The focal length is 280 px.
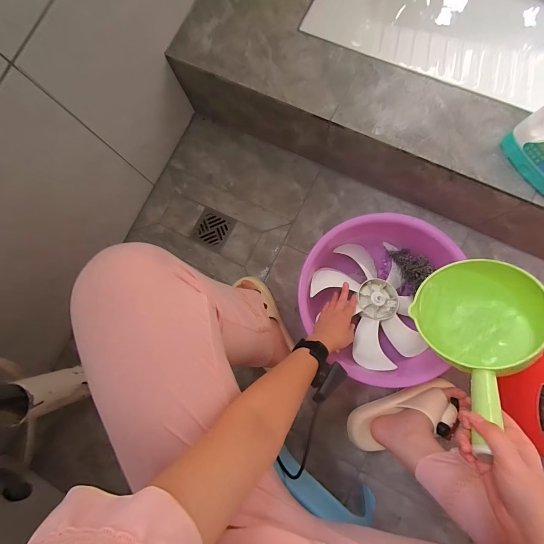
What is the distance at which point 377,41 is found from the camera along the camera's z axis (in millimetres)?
570

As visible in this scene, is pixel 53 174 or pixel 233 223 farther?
pixel 233 223

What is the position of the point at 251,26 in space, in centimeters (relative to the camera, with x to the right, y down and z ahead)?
(-4.4, -51.4, 58.9)

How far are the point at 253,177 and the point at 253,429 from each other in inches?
24.31

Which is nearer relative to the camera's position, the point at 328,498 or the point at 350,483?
the point at 328,498

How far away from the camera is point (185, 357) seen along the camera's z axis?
0.30 m

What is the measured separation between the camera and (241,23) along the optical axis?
1.939ft

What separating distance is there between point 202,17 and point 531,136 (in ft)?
2.18

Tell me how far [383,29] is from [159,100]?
499mm

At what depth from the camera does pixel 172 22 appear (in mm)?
575

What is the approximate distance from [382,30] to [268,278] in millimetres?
579

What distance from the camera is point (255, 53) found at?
588mm

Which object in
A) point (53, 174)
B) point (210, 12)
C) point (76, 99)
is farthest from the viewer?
point (210, 12)

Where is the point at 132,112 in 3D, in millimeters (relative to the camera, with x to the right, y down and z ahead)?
(-298, -339, 600)

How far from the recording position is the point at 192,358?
1.006 feet

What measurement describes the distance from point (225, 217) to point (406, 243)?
17.73 inches

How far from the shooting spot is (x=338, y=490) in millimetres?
632

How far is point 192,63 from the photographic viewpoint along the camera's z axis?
59.4 centimetres

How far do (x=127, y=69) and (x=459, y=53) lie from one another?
64.8cm

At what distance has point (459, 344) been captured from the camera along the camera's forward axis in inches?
18.77

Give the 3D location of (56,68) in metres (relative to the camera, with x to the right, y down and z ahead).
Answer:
(-0.335, -0.316, 0.437)

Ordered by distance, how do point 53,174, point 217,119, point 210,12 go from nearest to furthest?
point 53,174
point 210,12
point 217,119
